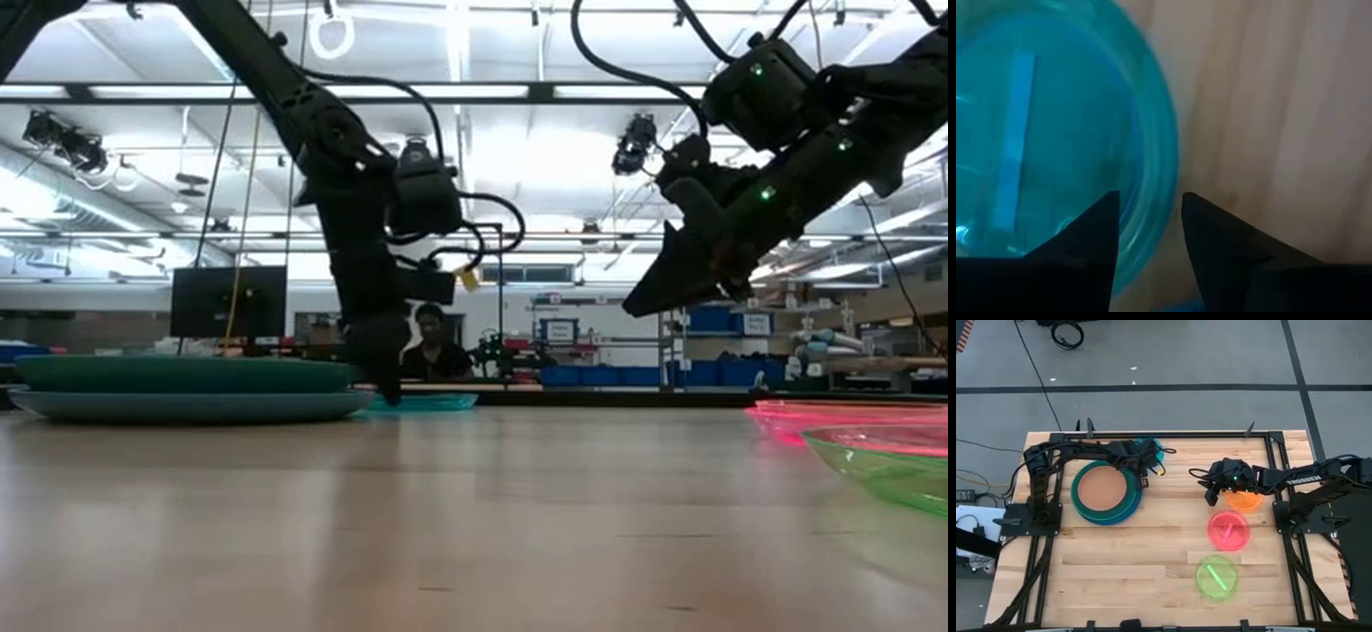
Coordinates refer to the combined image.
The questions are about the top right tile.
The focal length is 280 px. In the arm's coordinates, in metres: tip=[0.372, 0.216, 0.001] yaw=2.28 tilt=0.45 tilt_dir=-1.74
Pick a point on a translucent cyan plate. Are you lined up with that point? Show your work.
Translucent cyan plate: pixel (1016, 148)
Where the gripper would land: (1156, 207)
Gap right in the picture ~ -0.059 m
Gap up in the picture ~ 0.023 m
Picture right, in the arm's axes = (cos(yaw), sin(yaw)) = (cos(2.28), sin(2.28)) = (-0.651, 0.759)
Picture up, in the arm's axes = (-sin(yaw), cos(yaw)) = (-0.759, -0.651)
Move = gap right * picture right + gap up * picture up = -0.059 * (-0.651, 0.759) + 0.023 * (-0.759, -0.651) = (0.021, -0.060) m
Goal = tip + move = (0.372, 0.216) + (0.021, -0.060) = (0.393, 0.156) m
Distance to move = sqrt(0.021**2 + (-0.060)**2) = 0.064 m
Lined up (within 0.02 m)? 0.064 >= 0.02, so no
